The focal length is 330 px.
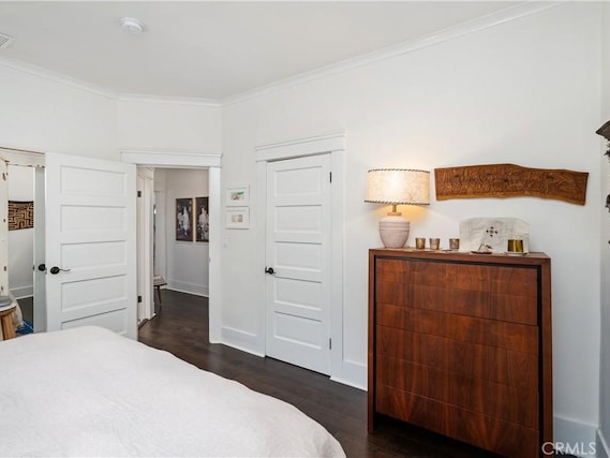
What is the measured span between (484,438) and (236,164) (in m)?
3.12

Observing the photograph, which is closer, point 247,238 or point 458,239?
point 458,239

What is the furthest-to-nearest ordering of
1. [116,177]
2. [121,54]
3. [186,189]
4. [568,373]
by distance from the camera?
1. [186,189]
2. [116,177]
3. [121,54]
4. [568,373]

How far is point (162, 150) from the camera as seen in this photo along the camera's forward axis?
359 centimetres

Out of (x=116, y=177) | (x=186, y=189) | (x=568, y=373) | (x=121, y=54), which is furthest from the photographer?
(x=186, y=189)

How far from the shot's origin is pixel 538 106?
208 cm

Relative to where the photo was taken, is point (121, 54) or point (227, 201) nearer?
point (121, 54)

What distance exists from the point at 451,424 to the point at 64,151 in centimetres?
389

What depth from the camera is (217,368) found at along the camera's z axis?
3.07m

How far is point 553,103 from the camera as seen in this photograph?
6.68 ft

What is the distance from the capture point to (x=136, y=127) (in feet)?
11.7

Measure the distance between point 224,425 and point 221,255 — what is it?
9.26ft

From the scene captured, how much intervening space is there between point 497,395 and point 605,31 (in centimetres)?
211

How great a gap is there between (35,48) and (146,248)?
100 inches

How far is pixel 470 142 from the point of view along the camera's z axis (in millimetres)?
2296

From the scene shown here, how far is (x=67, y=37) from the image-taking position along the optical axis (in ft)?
7.95

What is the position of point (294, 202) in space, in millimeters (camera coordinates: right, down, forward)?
(-107, -259, 3141)

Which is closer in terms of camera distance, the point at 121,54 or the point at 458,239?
the point at 458,239

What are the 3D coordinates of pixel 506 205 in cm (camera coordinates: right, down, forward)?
(131, -15, 216)

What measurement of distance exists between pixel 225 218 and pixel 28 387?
257cm

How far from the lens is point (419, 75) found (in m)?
2.50

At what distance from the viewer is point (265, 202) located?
3.34 metres

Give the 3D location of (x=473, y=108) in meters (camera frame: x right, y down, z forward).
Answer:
(1.16, -0.83, 2.29)
